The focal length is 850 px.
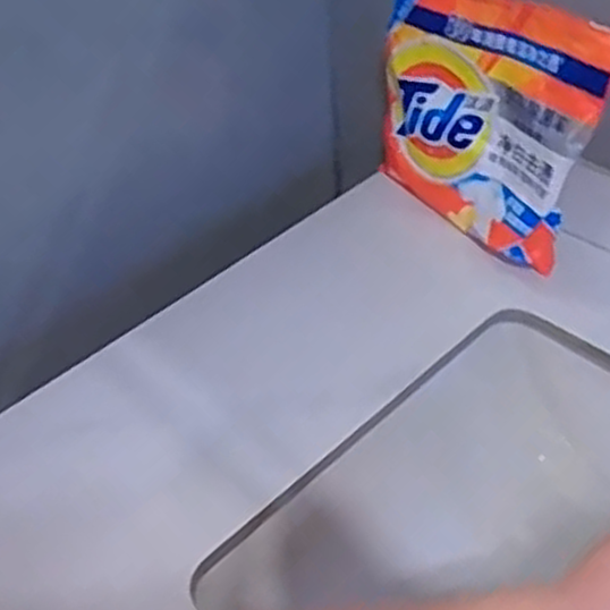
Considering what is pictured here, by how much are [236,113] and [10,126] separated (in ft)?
0.732

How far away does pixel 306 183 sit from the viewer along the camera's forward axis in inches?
31.21

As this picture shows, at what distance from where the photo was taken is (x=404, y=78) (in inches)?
25.89

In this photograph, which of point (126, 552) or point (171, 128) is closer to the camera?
point (126, 552)

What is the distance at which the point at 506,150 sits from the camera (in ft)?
2.020

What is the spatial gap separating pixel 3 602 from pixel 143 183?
0.333 meters

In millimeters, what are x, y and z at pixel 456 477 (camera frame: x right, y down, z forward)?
(106, 120, 628)

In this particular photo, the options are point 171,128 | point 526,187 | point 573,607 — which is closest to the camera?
point 573,607

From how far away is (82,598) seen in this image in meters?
0.512

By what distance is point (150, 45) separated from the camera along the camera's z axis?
0.622 meters

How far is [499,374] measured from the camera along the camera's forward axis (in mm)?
626

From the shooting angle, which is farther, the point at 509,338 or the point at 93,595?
the point at 509,338

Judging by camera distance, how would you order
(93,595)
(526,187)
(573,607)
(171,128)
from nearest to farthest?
(573,607), (93,595), (526,187), (171,128)

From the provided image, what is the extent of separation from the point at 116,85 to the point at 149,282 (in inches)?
7.16

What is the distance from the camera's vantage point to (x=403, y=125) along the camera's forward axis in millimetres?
684

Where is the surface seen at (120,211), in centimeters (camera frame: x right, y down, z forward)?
(-15.1, -7.7, 68.5)

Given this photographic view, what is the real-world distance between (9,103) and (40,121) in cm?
3.4

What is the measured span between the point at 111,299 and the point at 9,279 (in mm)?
101

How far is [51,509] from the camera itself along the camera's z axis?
517 millimetres

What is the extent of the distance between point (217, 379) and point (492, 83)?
0.288 meters

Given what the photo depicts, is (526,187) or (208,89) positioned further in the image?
(208,89)

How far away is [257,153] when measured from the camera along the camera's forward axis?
0.758m

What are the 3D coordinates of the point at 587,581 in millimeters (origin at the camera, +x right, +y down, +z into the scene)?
(125, 121, 403)
